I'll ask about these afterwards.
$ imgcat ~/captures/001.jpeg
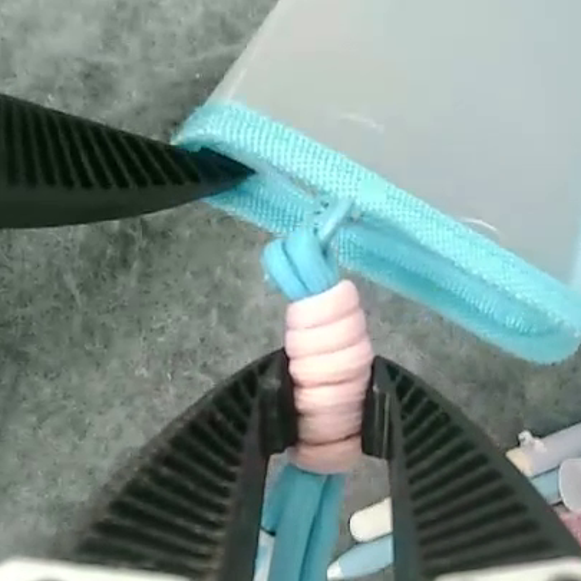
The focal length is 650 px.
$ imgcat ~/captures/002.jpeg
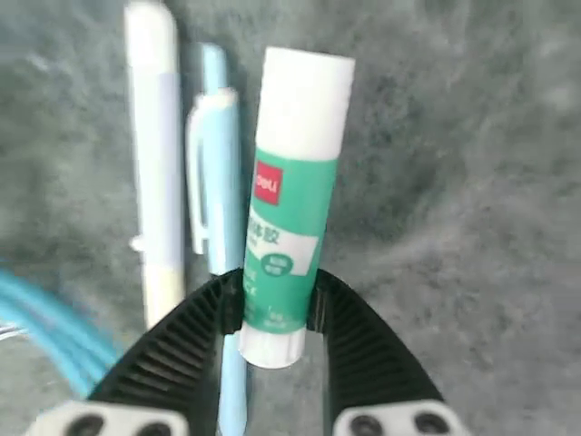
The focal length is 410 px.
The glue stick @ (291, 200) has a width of 21 mm.
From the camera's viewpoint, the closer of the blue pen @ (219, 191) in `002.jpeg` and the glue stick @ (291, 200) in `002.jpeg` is the glue stick.
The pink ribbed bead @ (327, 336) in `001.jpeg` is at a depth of 129 mm.
